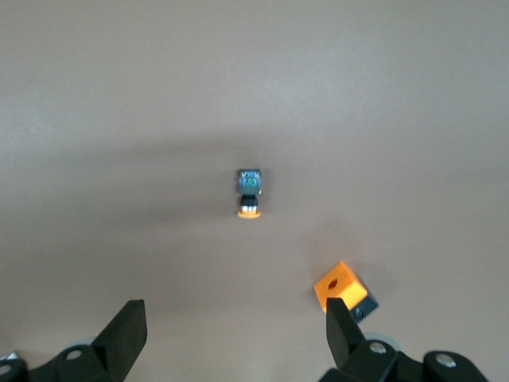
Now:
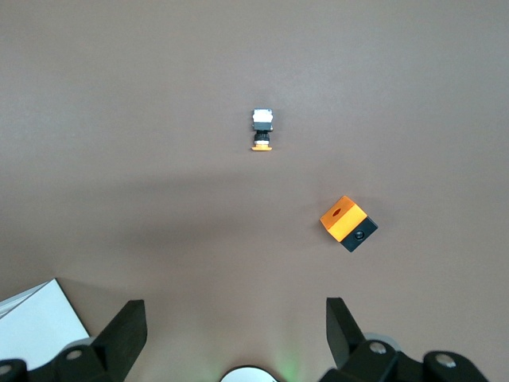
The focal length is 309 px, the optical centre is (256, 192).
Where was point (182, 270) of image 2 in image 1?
[161, 340]
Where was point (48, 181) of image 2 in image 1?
[3, 246]
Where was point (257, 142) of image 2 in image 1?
[244, 208]
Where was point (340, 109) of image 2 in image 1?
[338, 169]
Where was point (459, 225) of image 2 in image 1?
[465, 290]
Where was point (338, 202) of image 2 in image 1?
[334, 269]
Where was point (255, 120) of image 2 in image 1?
[242, 184]
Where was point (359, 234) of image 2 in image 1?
[357, 312]
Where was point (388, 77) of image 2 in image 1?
[392, 134]
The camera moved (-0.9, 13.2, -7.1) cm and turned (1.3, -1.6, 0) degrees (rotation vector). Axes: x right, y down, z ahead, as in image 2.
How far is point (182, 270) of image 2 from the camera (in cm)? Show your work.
Same point in image 1: (161, 340)
Lens distortion: small
Without the rotation = (161, 340) rotated by (-1.3, 1.6, 0) degrees = (169, 347)
Shift in y = 347 - 270 = 77 px
Pixels from centre = 347 - 192 = 155 px
Depth = (focal length * move down - pixels from centre * move ahead) / shift = (309 * 13.2 - 155 * (-7.1)) / 77 = (4078.8 - (-1100.5)) / 77 = 5179.3 / 77 = 67.3 cm
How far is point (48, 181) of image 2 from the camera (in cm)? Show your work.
Same point in image 1: (3, 246)
Lens distortion: small
Without the rotation = (3, 246) rotated by (-1.3, 1.6, 0) degrees = (16, 252)
Shift in y = 252 - 181 = 71 px
Pixels from centre = 252 - 192 = 60 px
Depth = (focal length * move down - pixels from centre * move ahead) / shift = (309 * 13.2 - 60 * (-7.1)) / 71 = (4078.8 - (-426)) / 71 = 4504.8 / 71 = 63.4 cm
